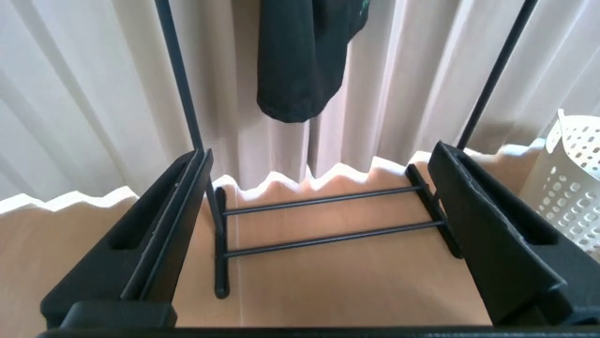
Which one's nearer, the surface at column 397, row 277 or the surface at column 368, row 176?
The surface at column 397, row 277.
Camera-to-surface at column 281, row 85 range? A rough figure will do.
18 inches.
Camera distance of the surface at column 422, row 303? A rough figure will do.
35 inches.
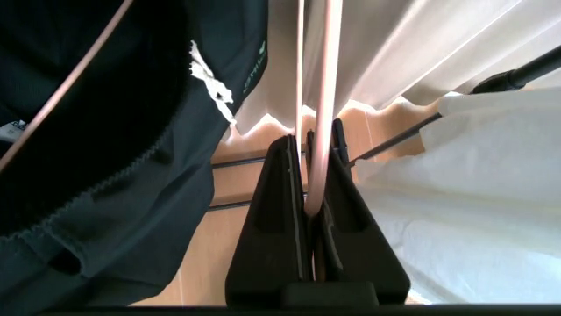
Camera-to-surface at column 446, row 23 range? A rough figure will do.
27 inches.
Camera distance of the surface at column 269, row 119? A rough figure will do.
49 inches.
